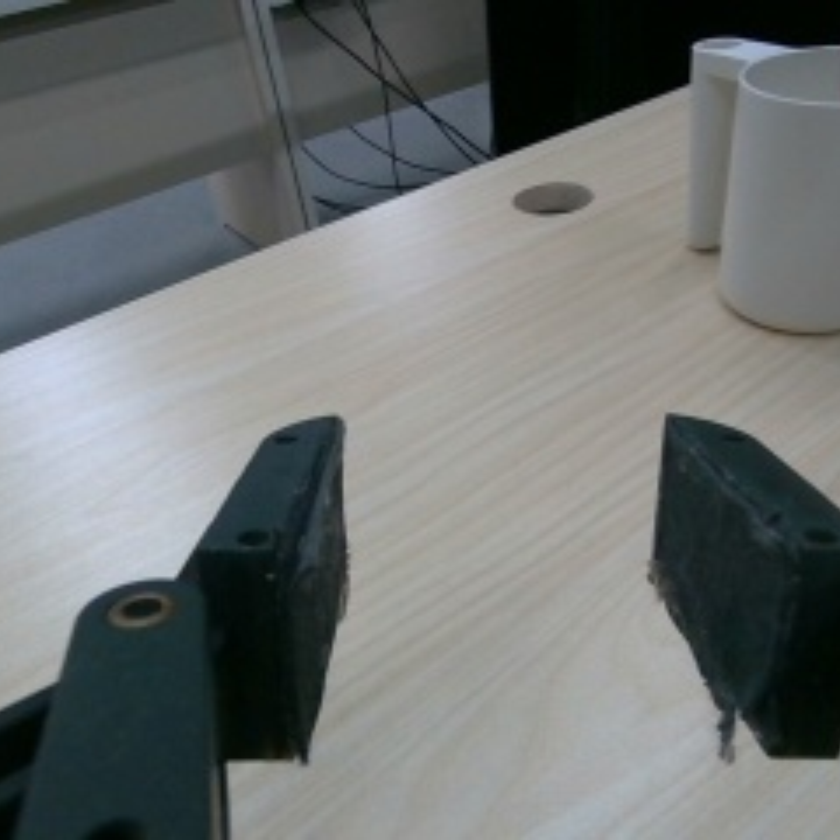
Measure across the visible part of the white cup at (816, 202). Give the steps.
Real span ≈ 11.9 cm
Edge pixels: (808, 332), (827, 45)
Span in pixels = √((827 − 808)² + (332 − 45)²) = 288 px
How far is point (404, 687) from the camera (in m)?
0.217
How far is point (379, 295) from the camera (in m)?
0.396
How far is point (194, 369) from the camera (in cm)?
36.4
